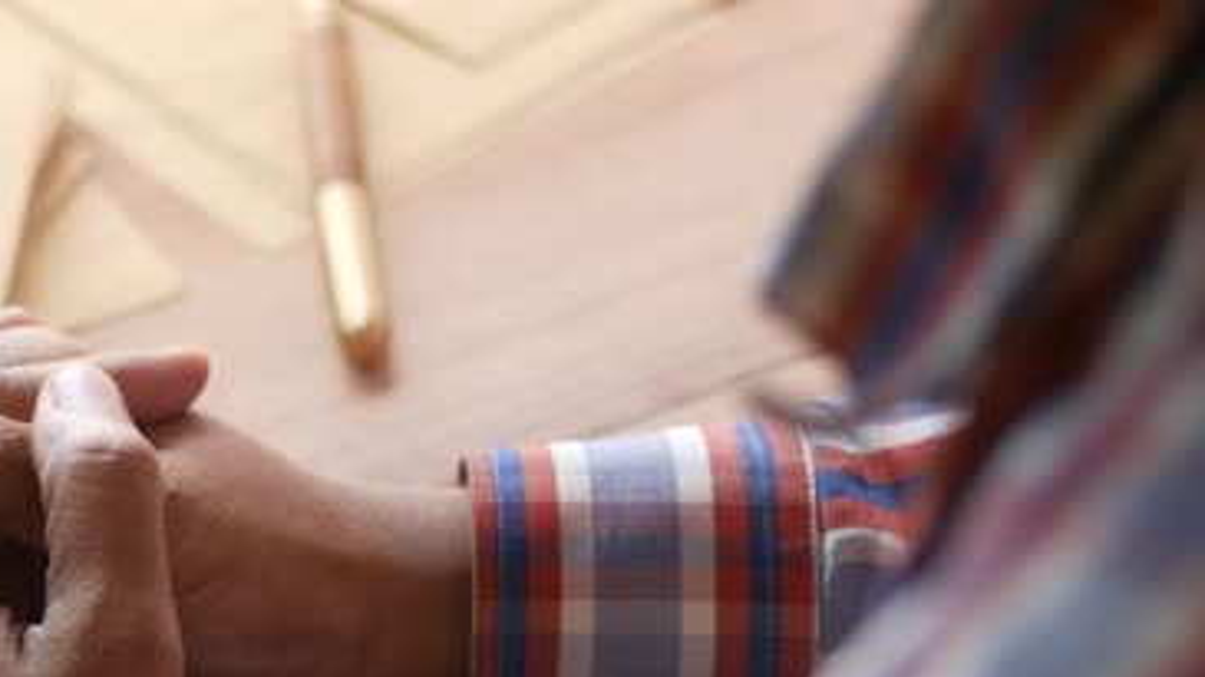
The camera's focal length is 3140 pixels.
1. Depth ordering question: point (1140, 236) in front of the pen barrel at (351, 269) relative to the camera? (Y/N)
Y
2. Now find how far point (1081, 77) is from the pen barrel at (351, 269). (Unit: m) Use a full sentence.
The distance of the pen barrel at (351, 269) from point (1081, 77) is about 0.402m.
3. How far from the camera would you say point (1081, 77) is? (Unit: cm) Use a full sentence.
From where the picture was taken, point (1081, 77) is about 44.5cm away.
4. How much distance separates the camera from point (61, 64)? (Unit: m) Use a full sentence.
Looking through the camera, point (61, 64) is about 0.901m away.
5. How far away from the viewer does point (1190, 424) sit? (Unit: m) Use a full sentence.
The camera sees point (1190, 424) at a depth of 0.419m.
